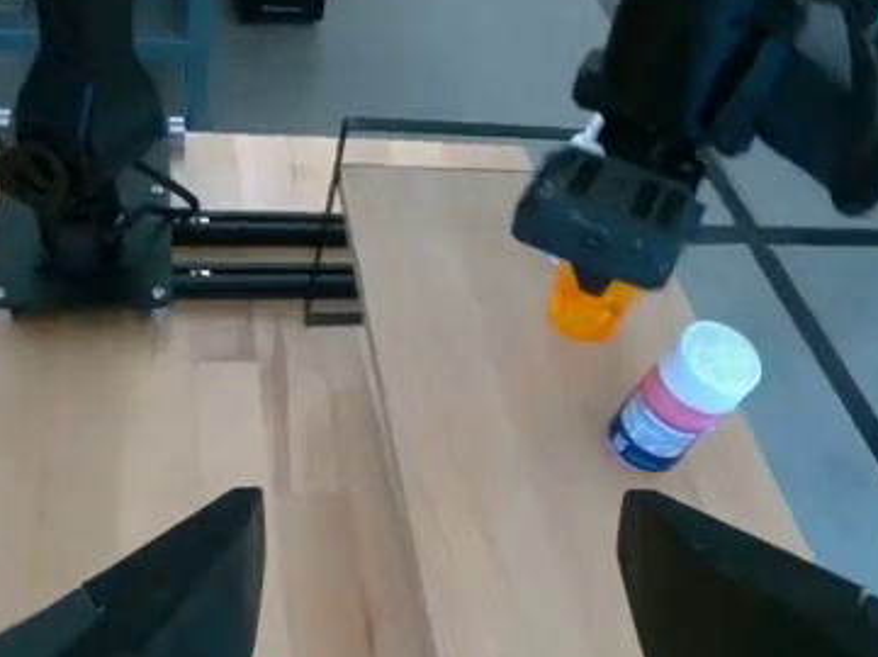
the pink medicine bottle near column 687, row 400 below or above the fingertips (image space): Above
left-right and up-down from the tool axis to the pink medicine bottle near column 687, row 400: Right: 13 cm / down: 7 cm
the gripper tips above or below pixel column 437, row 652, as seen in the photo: Above
